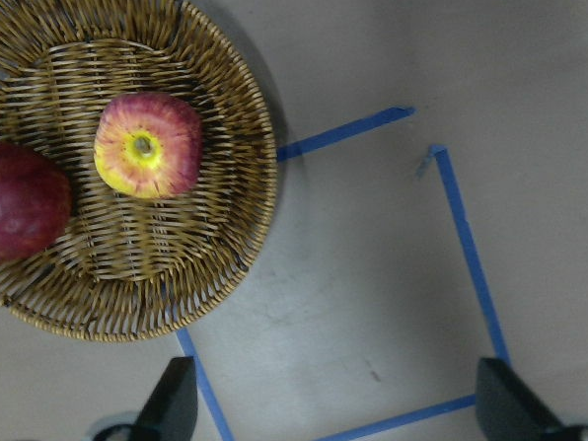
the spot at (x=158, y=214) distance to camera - 0.32 m
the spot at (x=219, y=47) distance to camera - 0.28 m
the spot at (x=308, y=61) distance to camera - 0.31 m
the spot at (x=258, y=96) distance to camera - 0.29 m
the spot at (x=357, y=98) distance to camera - 0.31 m
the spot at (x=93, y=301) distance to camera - 0.33 m
